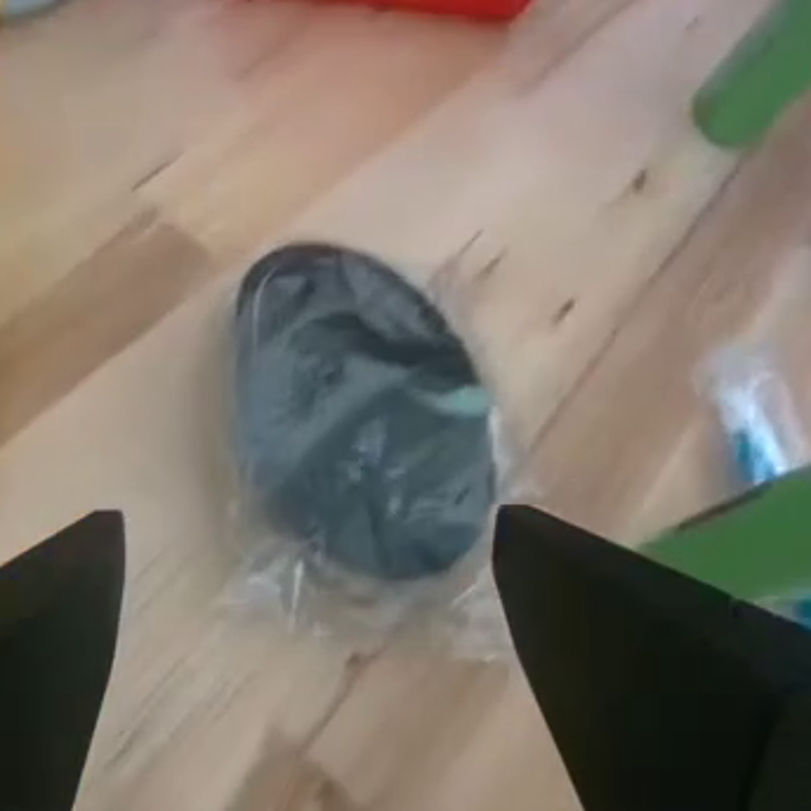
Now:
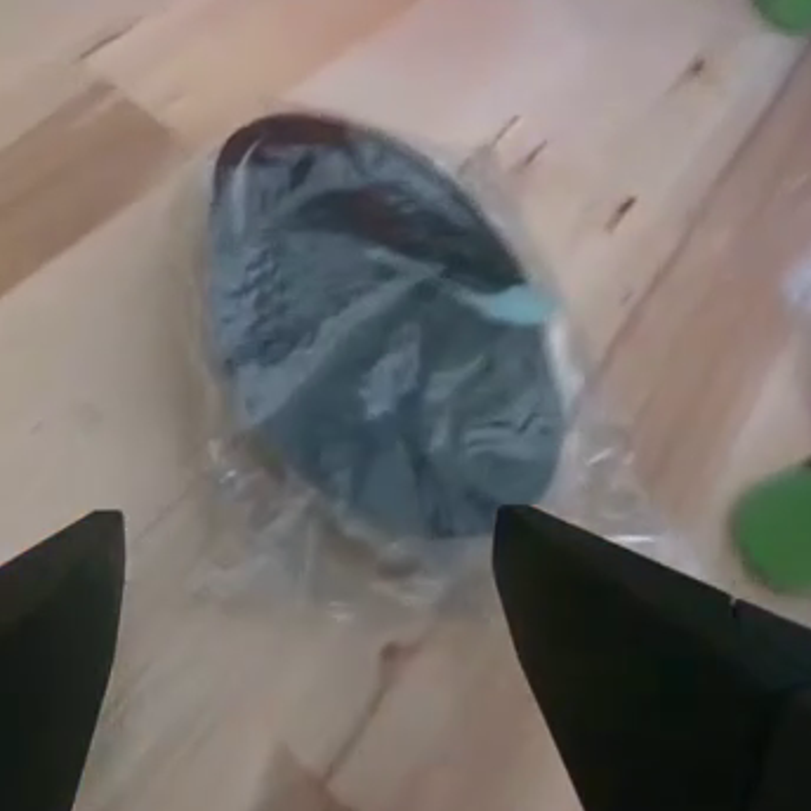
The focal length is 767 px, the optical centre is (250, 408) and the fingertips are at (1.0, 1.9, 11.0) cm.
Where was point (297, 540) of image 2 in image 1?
[288, 578]
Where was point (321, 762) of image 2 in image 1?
[301, 738]
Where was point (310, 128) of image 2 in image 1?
[313, 256]
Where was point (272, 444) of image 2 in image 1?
[273, 505]
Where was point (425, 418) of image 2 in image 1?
[384, 490]
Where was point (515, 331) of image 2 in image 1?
[461, 421]
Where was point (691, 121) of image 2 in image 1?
[631, 229]
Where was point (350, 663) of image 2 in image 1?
[324, 667]
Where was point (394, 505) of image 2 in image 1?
[360, 554]
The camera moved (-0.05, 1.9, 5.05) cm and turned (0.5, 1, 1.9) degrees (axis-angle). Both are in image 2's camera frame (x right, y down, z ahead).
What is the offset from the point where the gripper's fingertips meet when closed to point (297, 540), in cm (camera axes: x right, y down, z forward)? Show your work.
In image 1: (288, 578)
Lens distortion: small
Corrected for the turn = (288, 578) rotated by (-0.5, -1, -1.9) degrees = (280, 584)
Shift in y = 584 − 540 = 44 px
Pixels from centre = 584 − 408 = 176 px
Depth = (focal length × move down − pixels from centre × move ahead) ÷ shift = (767 × 1.9 − 176 × 5.05) ÷ 44 = (1457.3 − 888.8) ÷ 44 = 568.5 ÷ 44 = 12.9 cm
Right of the camera = (x − centre x) × depth ÷ focal length = (297 − 250) × 12.9 ÷ 767 = 0.8 cm
Down from the camera = (y − centre y) × depth ÷ focal length = (540 − 408) × 12.9 ÷ 767 = 2.2 cm
Offset = (right, down, depth) − fingertips = (0.8, 2.2, 12.9) − (1.0, 1.9, 11.0) = (-0.2, 0.3, 1.9) cm
Between the fingers? no
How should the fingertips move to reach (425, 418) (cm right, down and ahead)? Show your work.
In image 1: (384, 490)
Lens distortion: small
Corrected for the turn = (384, 490) rotated by (-0.5, -1, -1.9) degrees = (373, 492)
Shift in y = 492 − 418 = 74 px
Pixels from centre = 492 − 408 = 84 px
Depth = (focal length × move down − pixels from centre × move ahead) ÷ shift = (767 × 1.9 − 84 × 5.05) ÷ 74 = (1457.3 − 424.2) ÷ 74 = 1033.1 ÷ 74 = 14.0 cm
Right of the camera = (x − centre x) × depth ÷ focal length = (425 − 250) × 14.0 ÷ 767 = 3.2 cm
Down from the camera = (y − centre y) × depth ÷ focal length = (418 − 408) × 14.0 ÷ 767 = 0.2 cm
Offset = (right, down, depth) − fingertips = (3.2, 0.2, 14.0) − (1.0, 1.9, 11.0) = (2.2, -1.7, 3.0) cm
Between the fingers? no
